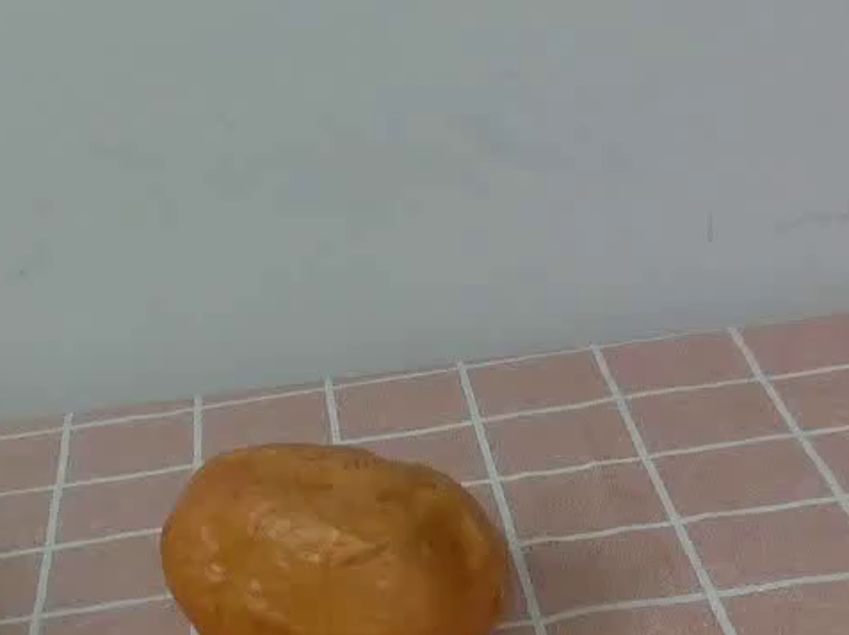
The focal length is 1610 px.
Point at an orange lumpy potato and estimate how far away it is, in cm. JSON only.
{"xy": [333, 566], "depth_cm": 40.2}
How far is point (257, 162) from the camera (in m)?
0.56
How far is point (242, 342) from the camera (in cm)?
59.9
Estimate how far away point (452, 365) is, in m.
0.60
